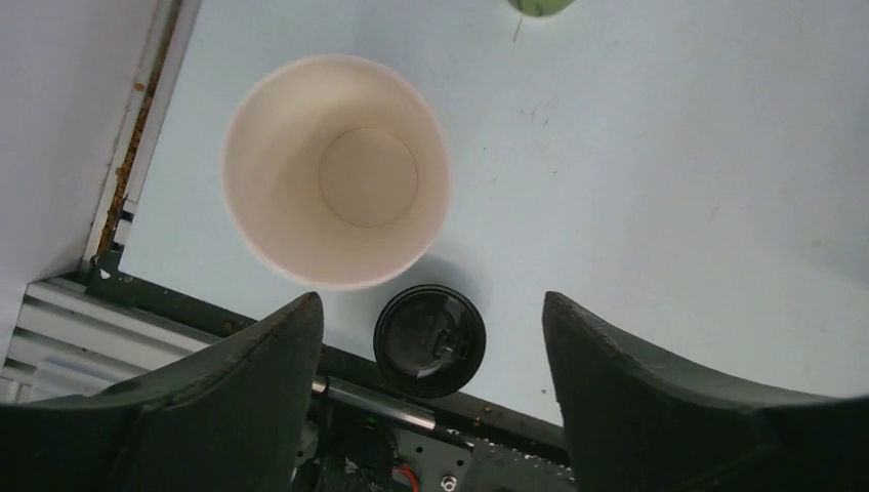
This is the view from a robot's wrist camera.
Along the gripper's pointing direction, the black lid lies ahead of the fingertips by 101 mm.
